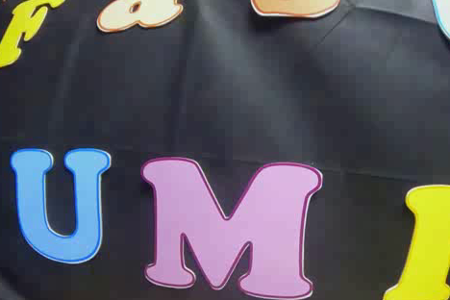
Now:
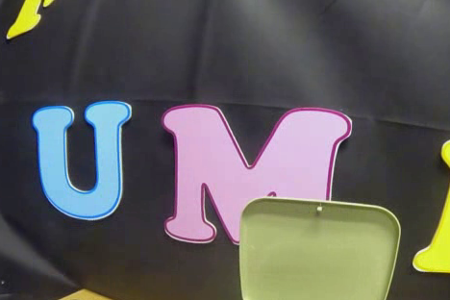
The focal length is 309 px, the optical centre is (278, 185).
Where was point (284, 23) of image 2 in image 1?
[259, 77]
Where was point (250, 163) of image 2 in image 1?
[227, 215]
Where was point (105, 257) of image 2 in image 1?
[84, 298]
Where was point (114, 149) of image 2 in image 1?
[94, 197]
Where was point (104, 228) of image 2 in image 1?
[83, 271]
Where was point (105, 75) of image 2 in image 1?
[85, 121]
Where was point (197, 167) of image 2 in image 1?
[176, 218]
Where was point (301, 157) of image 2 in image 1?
[275, 209]
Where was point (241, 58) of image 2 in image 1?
[218, 111]
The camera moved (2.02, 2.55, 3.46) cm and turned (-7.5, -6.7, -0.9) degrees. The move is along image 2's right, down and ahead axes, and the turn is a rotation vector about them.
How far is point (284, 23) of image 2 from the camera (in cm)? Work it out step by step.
Same point in image 1: (259, 77)
Lens distortion: too large to triangulate
Depth ~ 47.5 cm
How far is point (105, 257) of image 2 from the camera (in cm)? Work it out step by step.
Same point in image 1: (84, 298)
Lens distortion: too large to triangulate
Depth ~ 65.4 cm
